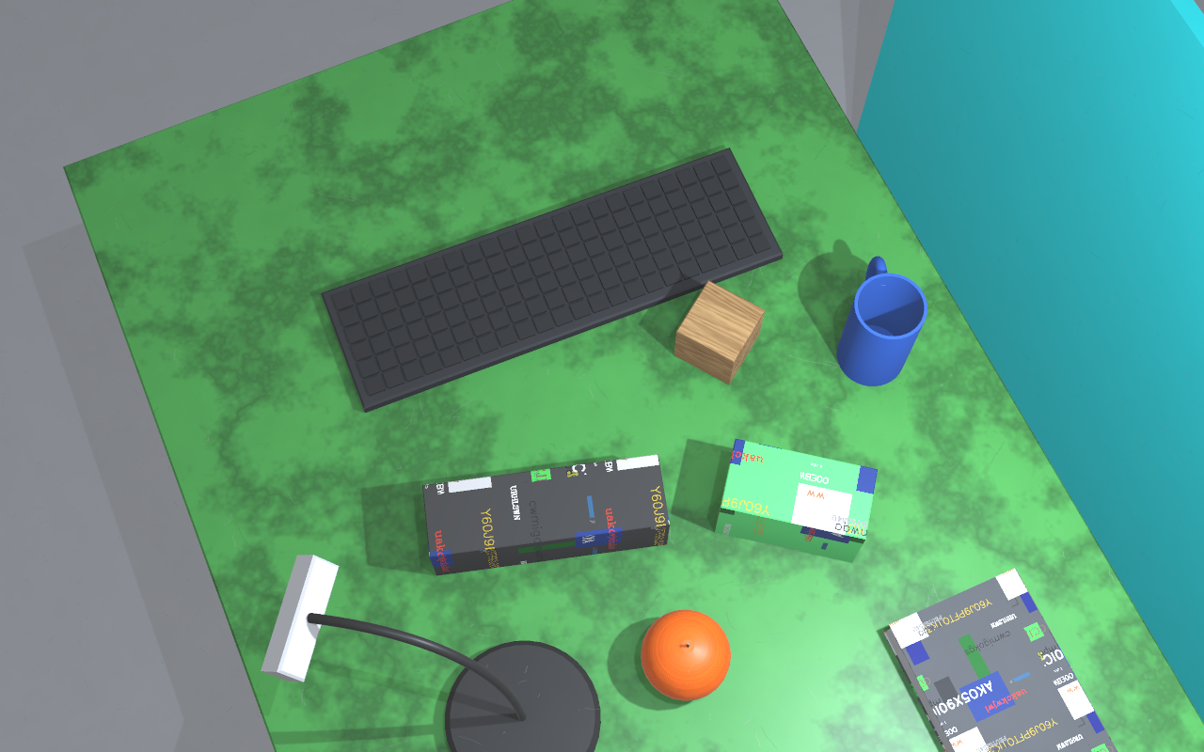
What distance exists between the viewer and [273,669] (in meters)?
1.121

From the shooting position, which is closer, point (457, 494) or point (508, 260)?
point (457, 494)

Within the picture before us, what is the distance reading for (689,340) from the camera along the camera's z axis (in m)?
1.434

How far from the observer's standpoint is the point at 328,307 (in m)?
1.489

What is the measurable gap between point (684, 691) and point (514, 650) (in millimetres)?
157

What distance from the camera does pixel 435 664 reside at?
137.3cm

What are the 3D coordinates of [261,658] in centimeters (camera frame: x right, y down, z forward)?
(-30.4, 25.2, 137.5)

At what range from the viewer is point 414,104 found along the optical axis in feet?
5.219

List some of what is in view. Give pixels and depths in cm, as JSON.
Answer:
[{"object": "cube", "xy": [719, 332], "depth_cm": 142.8}, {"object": "box", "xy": [546, 514], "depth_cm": 135.7}]

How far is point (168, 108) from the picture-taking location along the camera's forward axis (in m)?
2.429

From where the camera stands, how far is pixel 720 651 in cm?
131.5

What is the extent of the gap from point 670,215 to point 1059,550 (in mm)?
487

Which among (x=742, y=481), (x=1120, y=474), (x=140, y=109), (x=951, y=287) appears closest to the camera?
(x=742, y=481)

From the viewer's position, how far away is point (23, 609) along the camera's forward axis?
2126mm

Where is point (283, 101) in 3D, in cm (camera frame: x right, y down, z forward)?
(-32.9, -28.3, 159.2)

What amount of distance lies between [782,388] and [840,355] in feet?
0.208

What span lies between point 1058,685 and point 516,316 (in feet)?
1.957

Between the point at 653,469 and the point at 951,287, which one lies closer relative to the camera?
the point at 653,469
